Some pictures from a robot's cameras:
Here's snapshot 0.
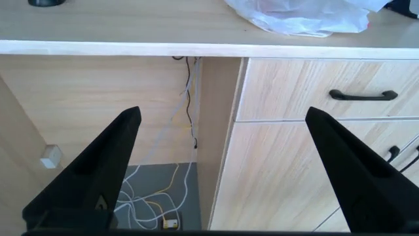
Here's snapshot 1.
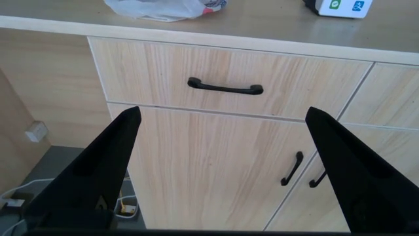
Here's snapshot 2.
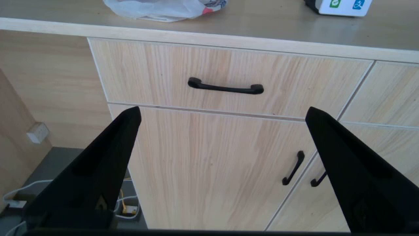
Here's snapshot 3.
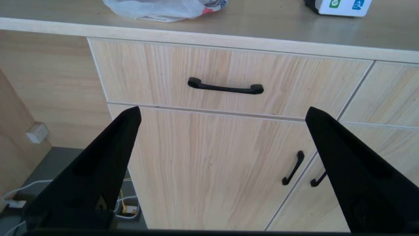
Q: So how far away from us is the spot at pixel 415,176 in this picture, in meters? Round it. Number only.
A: 0.56
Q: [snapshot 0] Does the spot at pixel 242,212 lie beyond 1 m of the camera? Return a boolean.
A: False
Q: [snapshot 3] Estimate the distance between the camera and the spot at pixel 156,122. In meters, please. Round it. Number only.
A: 0.45
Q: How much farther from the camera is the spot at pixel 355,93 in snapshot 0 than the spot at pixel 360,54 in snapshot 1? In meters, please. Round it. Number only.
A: 0.07
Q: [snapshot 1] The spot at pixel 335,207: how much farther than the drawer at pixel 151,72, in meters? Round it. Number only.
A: 0.31
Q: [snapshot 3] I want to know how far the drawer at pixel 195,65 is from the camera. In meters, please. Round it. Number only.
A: 0.35
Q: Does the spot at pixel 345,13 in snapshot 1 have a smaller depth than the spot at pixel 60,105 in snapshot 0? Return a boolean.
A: True
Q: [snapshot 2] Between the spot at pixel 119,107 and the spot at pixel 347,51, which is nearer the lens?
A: spot at pixel 347,51
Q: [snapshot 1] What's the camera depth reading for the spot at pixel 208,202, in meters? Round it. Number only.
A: 0.67
